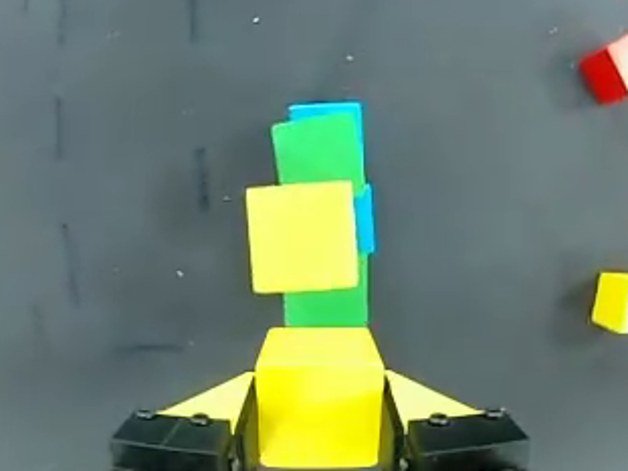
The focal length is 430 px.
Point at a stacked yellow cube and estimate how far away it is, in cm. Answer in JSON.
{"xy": [303, 235], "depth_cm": 12.0}
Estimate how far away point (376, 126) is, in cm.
20.6
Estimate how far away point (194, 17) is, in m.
0.203
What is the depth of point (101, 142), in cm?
20.6
